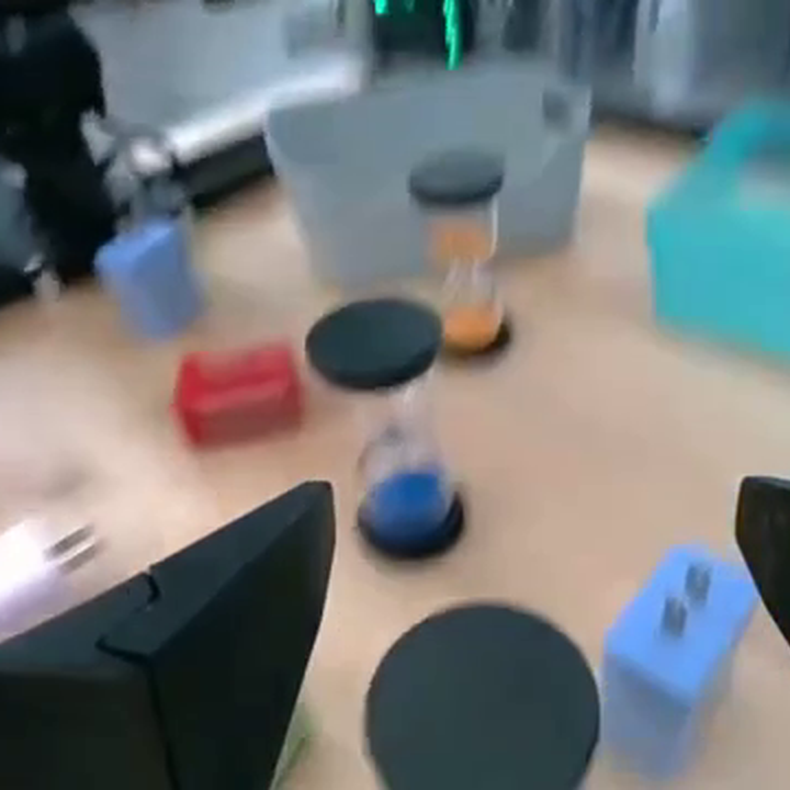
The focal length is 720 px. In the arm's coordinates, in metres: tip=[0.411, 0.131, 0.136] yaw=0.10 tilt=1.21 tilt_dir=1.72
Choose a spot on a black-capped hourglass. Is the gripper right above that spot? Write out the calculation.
Black-capped hourglass: pixel (481, 692)
Going straight down, the gripper lands at: (559, 672)
Gap right in the picture: about -0.016 m
Gap up in the picture: about -0.003 m
Picture right, in the arm's axes = (cos(yaw), sin(yaw)) = (cos(0.10), sin(0.10)) = (0.995, 0.100)
Picture up, in the arm's axes = (-sin(yaw), cos(yaw)) = (-0.100, 0.995)
Move = gap right * picture right + gap up * picture up = -0.016 * (0.995, 0.100) + (-0.003) * (-0.100, 0.995) = (-0.016, -0.005) m
Goal = tip + move = (0.411, 0.131) + (-0.016, -0.005) = (0.395, 0.126) m
Length of the move = sqrt((-0.016)^2 + (-0.005)^2) = 0.017 m
Lined up (within 0.02 m)? 0.017 < 0.02, so yes
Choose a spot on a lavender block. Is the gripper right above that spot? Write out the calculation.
Lavender block: pixel (679, 626)
Going straight down, the gripper lands at: (559, 672)
Gap right in the picture: about 0.034 m
Gap up in the picture: about 0.035 m
Picture right, in the arm's axes = (cos(yaw), sin(yaw)) = (cos(0.10), sin(0.10)) = (0.995, 0.100)
Picture up, in the arm's axes = (-sin(yaw), cos(yaw)) = (-0.100, 0.995)
Move = gap right * picture right + gap up * picture up = 0.034 * (0.995, 0.100) + 0.035 * (-0.100, 0.995) = (0.030, 0.038) m
Goal = tip + move = (0.411, 0.131) + (0.030, 0.038) = (0.441, 0.169) m
Length of the move = sqrt(0.030^2 + 0.038^2) = 0.048 m
Lined up (within 0.02 m)? 0.048 >= 0.02, so no
